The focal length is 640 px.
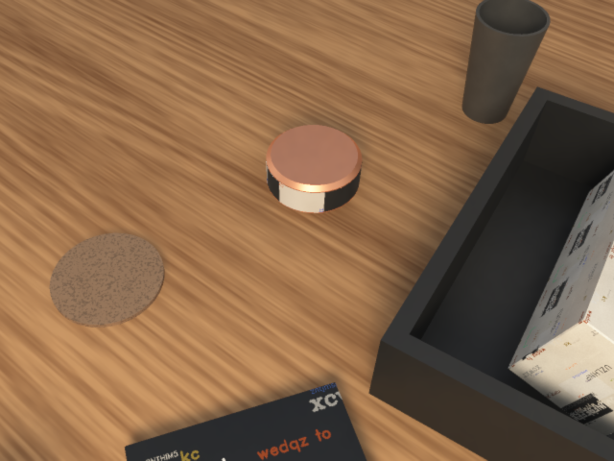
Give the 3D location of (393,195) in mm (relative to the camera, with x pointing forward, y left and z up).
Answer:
(584, -79, 32)

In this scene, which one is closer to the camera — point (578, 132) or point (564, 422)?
point (564, 422)

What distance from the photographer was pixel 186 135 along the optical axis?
0.628 m

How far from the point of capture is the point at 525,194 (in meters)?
0.584

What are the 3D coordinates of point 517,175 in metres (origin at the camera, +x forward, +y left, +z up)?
(0.600, -0.195, 0.051)

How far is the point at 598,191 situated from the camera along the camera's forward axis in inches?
20.58

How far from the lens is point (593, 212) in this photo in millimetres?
493

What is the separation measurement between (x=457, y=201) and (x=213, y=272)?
0.747 ft

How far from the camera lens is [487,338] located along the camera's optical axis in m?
0.488

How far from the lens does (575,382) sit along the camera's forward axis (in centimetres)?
39.5

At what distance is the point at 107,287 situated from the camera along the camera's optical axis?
0.507 m

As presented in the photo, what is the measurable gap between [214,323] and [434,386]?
0.177m

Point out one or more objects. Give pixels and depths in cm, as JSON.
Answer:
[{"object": "cup", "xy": [501, 56], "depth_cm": 58.1}, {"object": "can", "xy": [313, 168], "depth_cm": 55.4}, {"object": "coaster", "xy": [106, 279], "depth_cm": 51.1}]

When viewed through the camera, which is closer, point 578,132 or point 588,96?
point 578,132

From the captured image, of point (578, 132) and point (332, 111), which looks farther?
point (332, 111)

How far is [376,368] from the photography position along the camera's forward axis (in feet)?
1.407

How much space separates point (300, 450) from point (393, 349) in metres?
0.093

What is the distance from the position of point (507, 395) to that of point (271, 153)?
28.9cm
